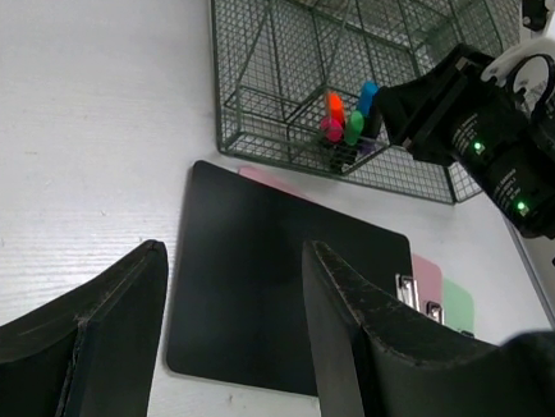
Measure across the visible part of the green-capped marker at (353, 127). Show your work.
Physical size ~ 3.9 cm
Edge pixels: (347, 144), (360, 112)
Size in pixels = sqrt((360 - 347)**2 + (144 - 112)**2) = 35 px
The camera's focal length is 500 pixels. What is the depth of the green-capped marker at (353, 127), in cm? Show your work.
Depth = focal length * physical size / size in pixels = 500 * 3.9 / 35 = 55.7 cm
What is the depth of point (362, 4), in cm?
79.1
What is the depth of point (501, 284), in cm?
71.6
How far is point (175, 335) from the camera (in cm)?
43.2
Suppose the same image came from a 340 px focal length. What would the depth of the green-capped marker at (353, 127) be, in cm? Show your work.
Depth = focal length * physical size / size in pixels = 340 * 3.9 / 35 = 37.9 cm
